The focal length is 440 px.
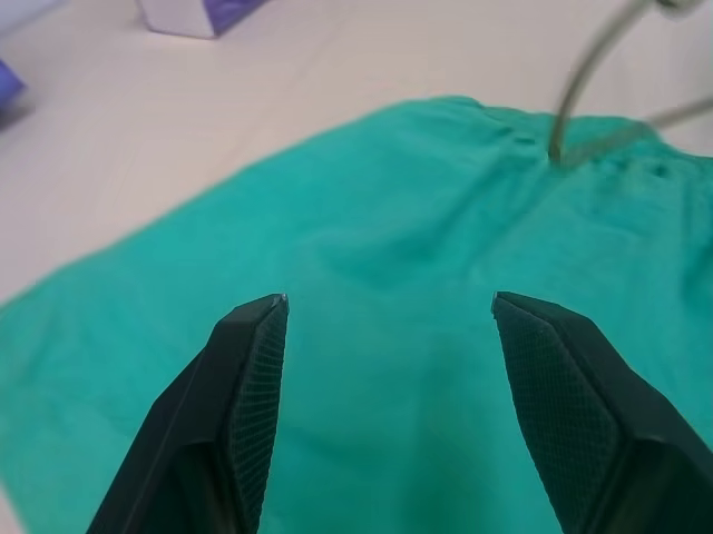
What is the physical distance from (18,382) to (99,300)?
0.05 m

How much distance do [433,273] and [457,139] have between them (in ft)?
0.29

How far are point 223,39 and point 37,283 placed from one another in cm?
30.8

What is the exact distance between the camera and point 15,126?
362 millimetres

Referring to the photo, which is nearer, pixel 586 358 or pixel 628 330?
pixel 586 358

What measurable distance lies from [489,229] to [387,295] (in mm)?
66

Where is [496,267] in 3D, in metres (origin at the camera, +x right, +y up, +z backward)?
(0.063, 0.000, -0.198)

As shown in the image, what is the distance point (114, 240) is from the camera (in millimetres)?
261

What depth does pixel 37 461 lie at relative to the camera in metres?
0.17

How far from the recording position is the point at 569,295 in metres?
0.18

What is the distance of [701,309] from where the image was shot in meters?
0.17

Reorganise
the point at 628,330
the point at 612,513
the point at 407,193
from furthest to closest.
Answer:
the point at 407,193
the point at 628,330
the point at 612,513

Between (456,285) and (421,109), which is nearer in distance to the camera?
(456,285)

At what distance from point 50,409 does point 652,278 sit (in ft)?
0.86

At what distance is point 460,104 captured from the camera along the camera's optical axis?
0.27m

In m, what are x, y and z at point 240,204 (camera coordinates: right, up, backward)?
(-0.068, 0.037, -0.252)

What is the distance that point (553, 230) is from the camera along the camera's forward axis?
0.20 metres

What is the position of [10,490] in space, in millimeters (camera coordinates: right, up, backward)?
(-138, -88, -171)

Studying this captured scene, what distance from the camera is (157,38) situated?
1.484ft

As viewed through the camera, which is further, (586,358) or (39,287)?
(39,287)

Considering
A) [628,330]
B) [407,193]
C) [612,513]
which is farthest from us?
[407,193]

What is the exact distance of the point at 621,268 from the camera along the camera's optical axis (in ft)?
0.59

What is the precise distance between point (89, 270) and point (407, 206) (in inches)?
6.87
